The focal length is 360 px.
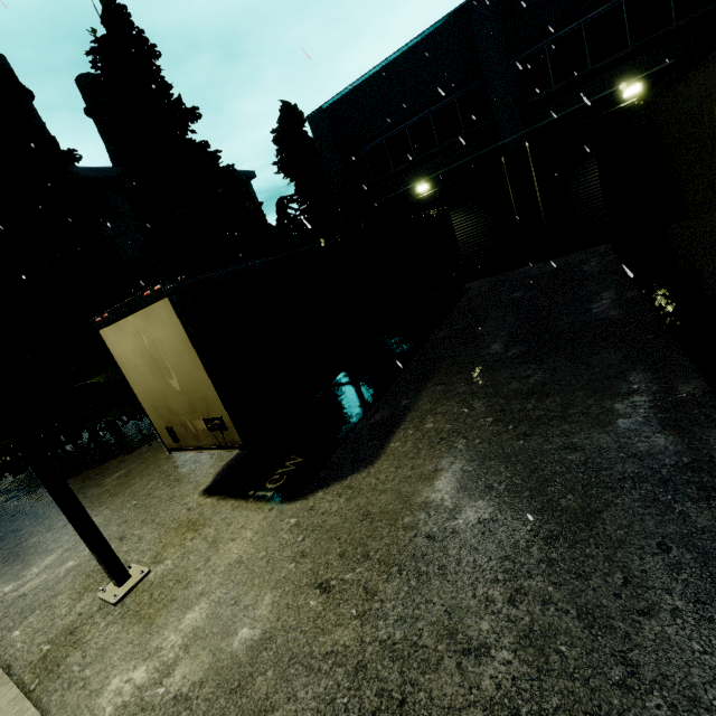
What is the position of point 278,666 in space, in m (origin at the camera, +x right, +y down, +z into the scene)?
(-0.71, 2.74, 3.18)

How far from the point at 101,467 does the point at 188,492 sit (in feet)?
19.7

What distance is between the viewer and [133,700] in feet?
11.1

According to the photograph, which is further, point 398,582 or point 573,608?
point 398,582

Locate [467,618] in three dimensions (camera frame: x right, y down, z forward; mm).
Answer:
(907, 2163, 2977)

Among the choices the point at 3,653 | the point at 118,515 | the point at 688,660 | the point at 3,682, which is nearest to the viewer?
the point at 688,660

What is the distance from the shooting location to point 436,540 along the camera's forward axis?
12.5ft

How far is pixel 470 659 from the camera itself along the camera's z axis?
8.83 feet

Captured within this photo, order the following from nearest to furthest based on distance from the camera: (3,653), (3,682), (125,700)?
(125,700), (3,682), (3,653)

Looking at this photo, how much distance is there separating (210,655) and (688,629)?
4.00 meters

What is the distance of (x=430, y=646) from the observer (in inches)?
113

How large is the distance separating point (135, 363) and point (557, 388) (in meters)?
6.69

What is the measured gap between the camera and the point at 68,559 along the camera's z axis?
6.35m

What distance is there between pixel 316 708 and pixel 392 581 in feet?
3.76

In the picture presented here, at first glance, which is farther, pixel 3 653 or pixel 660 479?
pixel 3 653

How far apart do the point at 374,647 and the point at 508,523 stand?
1.73 metres

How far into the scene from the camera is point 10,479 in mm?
13984

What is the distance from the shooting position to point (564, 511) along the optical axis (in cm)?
358

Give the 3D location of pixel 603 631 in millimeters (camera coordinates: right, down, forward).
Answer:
(1751, 1950, 2553)

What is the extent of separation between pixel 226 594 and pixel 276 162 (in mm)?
21839

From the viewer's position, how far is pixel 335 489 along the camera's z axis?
538cm

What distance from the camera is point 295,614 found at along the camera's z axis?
3.61 meters
